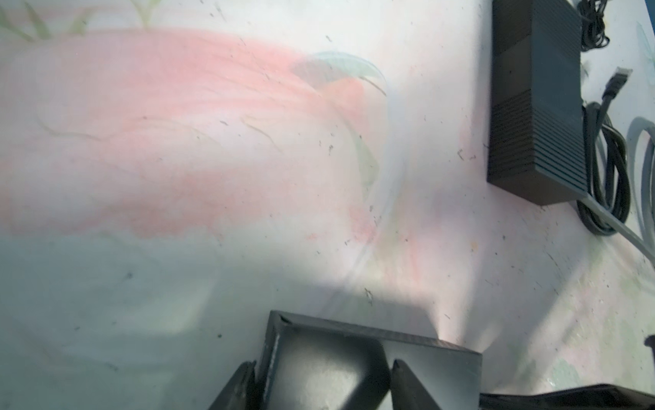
Input: How far away from the viewer does the point at (540, 91) sit? A rough figure will do. Spell it out.
Output: eighteen centimetres
Input: From where this photo was taken, how far away is the point at (127, 362)? A rough figure will do. Spell it out.
Output: eight centimetres
Input: how far away is the point at (35, 224) from the camera in this shot
A rough figure will do. Spell it out.
Output: eight centimetres
Input: What depth would a depth sensor at the camera report for the point at (532, 24)? A rough figure will do. Spell it out.
Output: nineteen centimetres
Input: Range to the point at (445, 206)? A rough figure will do. Spell it out.
Output: sixteen centimetres
Input: The point at (471, 111) — depth? A rough figure will do. Spell it out.
Output: nineteen centimetres
Input: At what distance from the camera does the point at (544, 13) appear? A rough figure will do. Spell it out.
Output: twenty centimetres
